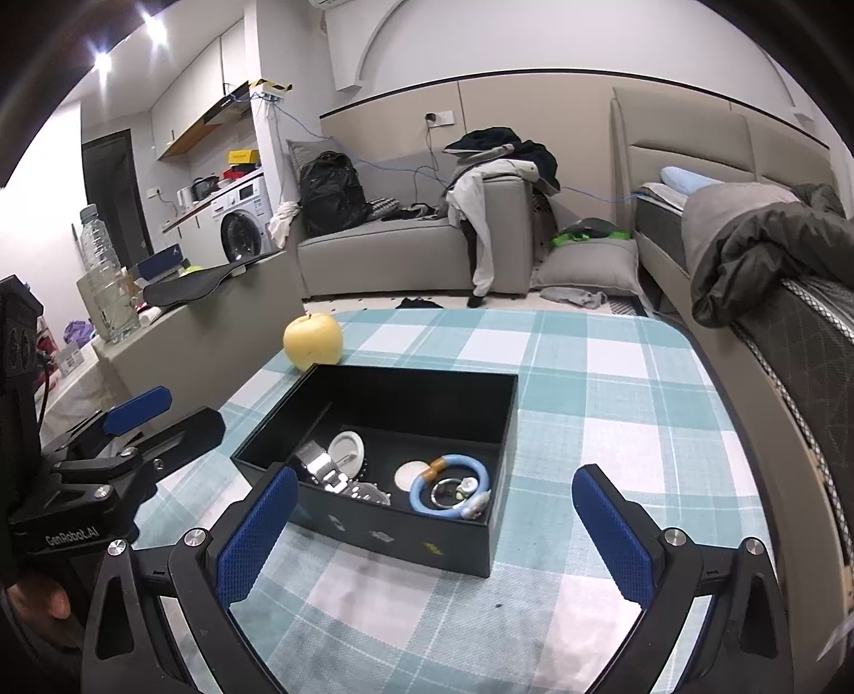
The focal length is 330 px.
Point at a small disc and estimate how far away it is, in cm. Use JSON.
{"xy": [410, 473], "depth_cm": 24.9}
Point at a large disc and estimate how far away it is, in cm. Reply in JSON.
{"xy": [347, 451], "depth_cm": 25.4}
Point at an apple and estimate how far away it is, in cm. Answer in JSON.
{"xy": [313, 342], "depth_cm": 36.1}
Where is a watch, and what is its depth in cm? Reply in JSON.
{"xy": [334, 478], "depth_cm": 22.5}
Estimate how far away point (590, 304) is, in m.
1.203
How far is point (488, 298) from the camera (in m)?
1.395
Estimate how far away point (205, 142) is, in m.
2.008
